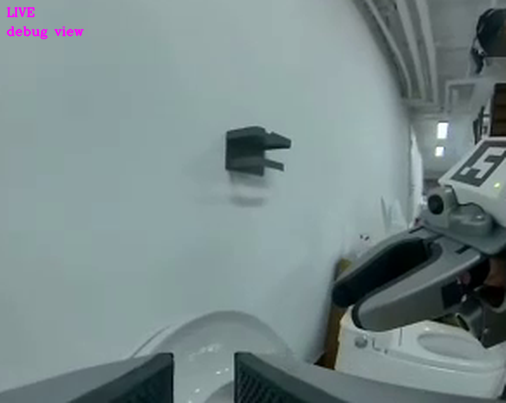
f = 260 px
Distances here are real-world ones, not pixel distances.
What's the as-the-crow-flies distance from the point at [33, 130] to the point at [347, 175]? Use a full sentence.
The point at [347, 175] lies at a distance from the point at [33, 130] of about 1397 millimetres.
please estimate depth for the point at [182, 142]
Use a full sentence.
The estimated depth of the point at [182, 142] from the camera is 537 millimetres.
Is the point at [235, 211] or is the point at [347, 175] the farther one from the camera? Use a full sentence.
Between the point at [235, 211] and the point at [347, 175], the object deeper in the scene is the point at [347, 175].
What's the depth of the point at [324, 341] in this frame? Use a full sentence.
As far as I can tell, the point at [324, 341] is 1332 millimetres from the camera.
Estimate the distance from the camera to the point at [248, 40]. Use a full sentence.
Relative to the camera, the point at [248, 40] sits at a depth of 725 millimetres.
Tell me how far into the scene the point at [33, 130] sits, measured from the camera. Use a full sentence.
Seen from the camera, the point at [33, 130] lies at a depth of 303 millimetres.
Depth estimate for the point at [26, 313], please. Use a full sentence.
In camera coordinates, the point at [26, 313] has a depth of 284 millimetres.
